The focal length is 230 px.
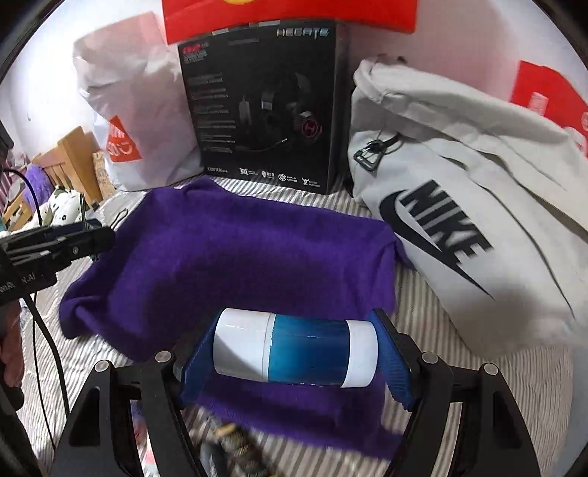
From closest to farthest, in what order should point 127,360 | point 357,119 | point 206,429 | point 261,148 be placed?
point 206,429 < point 127,360 < point 357,119 < point 261,148

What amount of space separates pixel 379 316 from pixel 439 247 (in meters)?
0.116

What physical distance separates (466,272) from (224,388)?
221 millimetres

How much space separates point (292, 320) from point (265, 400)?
0.347 feet

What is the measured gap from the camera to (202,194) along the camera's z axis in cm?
27.4

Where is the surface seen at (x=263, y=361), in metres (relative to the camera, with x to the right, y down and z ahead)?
(-0.013, 0.050, 0.084)

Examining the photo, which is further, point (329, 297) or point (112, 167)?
point (112, 167)

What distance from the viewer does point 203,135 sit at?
0.305 meters

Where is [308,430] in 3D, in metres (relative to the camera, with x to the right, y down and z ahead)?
(0.010, 0.142, 0.127)

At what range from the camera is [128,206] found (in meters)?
0.334

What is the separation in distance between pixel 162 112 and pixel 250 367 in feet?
1.115

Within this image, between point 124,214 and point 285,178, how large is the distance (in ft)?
0.935

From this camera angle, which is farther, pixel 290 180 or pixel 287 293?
pixel 290 180

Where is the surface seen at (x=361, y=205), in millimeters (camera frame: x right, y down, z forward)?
(87, -43, 287)

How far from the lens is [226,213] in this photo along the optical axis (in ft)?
0.890

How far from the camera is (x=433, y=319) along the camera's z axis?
190 mm

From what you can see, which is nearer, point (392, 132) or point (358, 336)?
point (358, 336)

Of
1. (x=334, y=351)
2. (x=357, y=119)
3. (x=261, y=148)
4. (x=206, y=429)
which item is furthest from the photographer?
(x=261, y=148)

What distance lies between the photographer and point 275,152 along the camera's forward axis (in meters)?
0.294

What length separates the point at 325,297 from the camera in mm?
208

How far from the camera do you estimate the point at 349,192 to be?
324 millimetres

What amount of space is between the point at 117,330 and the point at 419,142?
37.7cm

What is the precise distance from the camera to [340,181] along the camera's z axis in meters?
0.336
